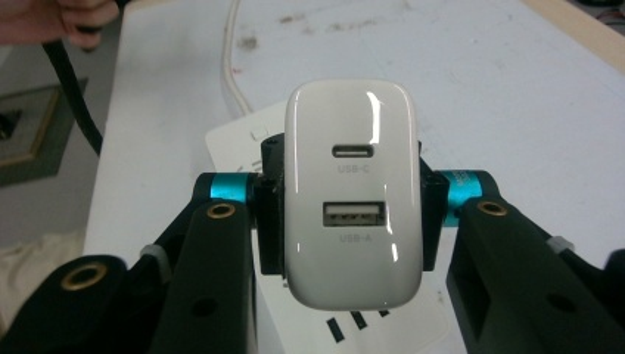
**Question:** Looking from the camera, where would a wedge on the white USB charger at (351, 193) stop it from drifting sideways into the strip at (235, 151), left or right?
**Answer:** left

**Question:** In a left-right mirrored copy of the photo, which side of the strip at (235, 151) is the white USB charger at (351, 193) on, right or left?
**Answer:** left

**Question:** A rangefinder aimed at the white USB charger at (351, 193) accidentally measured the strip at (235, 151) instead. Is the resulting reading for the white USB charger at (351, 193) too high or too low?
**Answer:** too high

